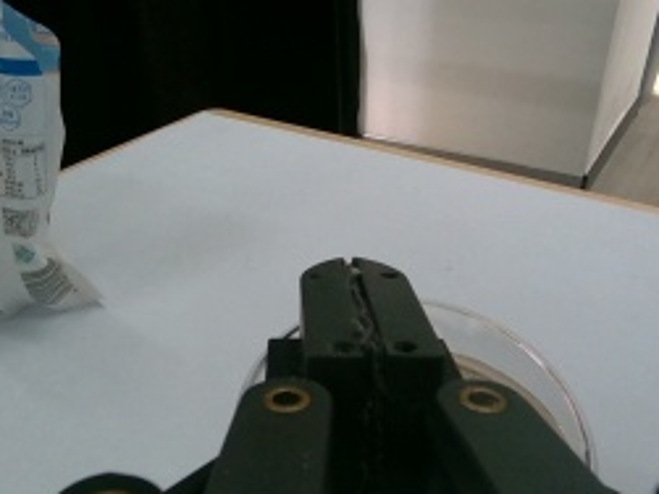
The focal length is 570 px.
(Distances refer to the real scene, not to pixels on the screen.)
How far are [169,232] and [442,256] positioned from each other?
0.621 feet

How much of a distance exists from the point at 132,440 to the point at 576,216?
31.2cm

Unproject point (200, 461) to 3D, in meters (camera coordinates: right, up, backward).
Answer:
(-0.056, -0.093, -0.242)

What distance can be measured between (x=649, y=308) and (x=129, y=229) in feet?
1.096

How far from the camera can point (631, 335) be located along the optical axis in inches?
11.66

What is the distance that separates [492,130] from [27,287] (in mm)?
1593

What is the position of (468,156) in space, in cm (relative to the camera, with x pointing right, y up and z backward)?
(42.6, 27.7, -179.6)

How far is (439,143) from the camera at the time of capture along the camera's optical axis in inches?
71.96

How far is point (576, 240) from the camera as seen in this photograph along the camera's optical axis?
0.372 meters

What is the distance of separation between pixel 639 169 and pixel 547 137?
0.360 meters

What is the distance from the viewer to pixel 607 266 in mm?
346

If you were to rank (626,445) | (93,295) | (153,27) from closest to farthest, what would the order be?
(626,445) → (93,295) → (153,27)

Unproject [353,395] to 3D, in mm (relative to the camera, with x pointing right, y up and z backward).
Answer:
(3, -21, -79)

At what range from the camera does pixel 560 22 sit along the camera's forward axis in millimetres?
1497

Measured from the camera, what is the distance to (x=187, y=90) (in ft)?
4.950

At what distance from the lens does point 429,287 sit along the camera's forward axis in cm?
33.7

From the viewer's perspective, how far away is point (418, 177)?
1.499 ft

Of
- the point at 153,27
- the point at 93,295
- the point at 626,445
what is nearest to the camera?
the point at 626,445

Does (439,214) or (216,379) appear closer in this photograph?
(216,379)

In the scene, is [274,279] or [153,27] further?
[153,27]

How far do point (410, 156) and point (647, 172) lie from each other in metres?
1.565

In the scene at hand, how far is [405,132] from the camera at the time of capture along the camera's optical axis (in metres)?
1.872

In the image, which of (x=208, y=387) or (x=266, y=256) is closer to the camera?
(x=208, y=387)
